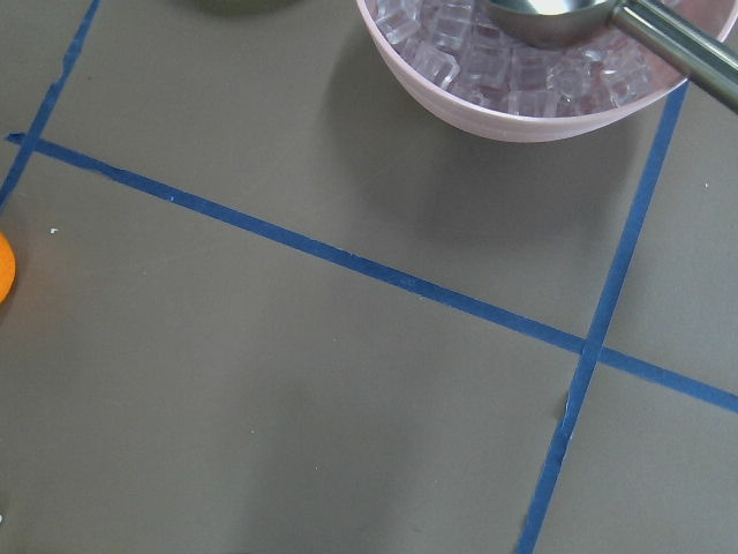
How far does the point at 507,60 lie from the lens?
309 millimetres

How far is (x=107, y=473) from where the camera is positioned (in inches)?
13.17

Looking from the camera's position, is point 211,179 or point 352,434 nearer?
point 352,434

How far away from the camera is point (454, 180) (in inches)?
13.71

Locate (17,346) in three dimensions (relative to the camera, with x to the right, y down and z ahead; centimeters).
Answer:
(-23.2, 4.7, 35.0)

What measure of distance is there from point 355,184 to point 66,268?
201 millimetres

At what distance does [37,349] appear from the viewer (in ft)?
1.15

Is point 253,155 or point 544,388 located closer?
point 544,388

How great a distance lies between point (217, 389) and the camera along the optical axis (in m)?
0.34

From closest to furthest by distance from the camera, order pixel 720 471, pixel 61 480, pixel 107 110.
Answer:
pixel 720 471, pixel 61 480, pixel 107 110

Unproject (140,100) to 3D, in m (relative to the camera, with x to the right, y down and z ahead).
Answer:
(-0.160, -0.121, 0.370)

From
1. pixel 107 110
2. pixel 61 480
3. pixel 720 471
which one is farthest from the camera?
pixel 107 110

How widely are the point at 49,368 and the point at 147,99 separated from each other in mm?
192

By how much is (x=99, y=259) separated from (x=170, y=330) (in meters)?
0.07

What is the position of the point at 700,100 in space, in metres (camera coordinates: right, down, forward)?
(0.215, -0.114, 0.346)

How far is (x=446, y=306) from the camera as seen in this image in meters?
0.34

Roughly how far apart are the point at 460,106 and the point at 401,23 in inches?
3.50

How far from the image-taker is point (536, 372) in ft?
1.08

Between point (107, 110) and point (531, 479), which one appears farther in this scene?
point (107, 110)

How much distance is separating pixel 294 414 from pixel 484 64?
0.24 metres

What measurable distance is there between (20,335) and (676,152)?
1.457ft

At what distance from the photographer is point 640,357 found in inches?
12.83

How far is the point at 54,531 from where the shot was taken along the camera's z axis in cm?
33.1
